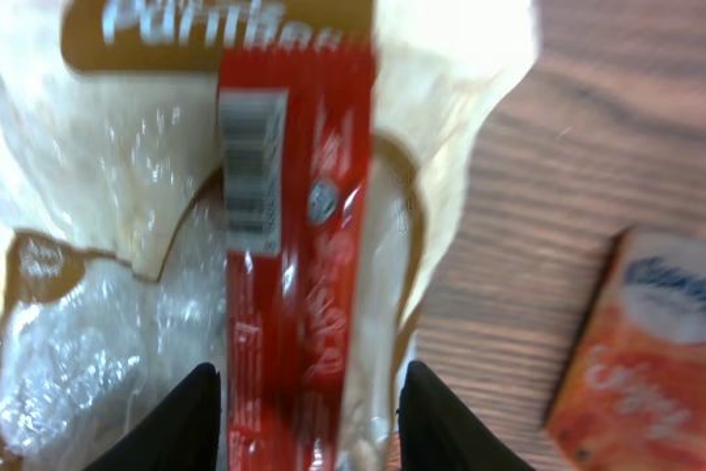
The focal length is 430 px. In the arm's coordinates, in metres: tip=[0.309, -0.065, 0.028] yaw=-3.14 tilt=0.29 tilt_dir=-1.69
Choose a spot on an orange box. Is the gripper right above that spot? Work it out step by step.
Orange box: pixel (636, 416)
Where the gripper would land: (300, 387)
Error right in the picture: about 0.095 m
Error up in the picture: about -0.020 m
Picture right, in the arm's axes = (cos(yaw), sin(yaw)) = (cos(-3.14), sin(-3.14)) = (-1.000, -0.002)
Picture up, in the arm's axes = (-sin(yaw), cos(yaw)) = (0.002, -1.000)
Move = error right * picture right + error up * picture up = 0.095 * (-1.000, -0.002) + (-0.020) * (0.002, -1.000) = (-0.095, 0.020) m
Target = tip + move = (0.309, -0.065) + (-0.095, 0.020) = (0.214, -0.045) m
Distance to move = sqrt((-0.095)^2 + 0.020^2) = 0.097 m
Lined up (within 0.02 m)? 0.097 >= 0.02, so no
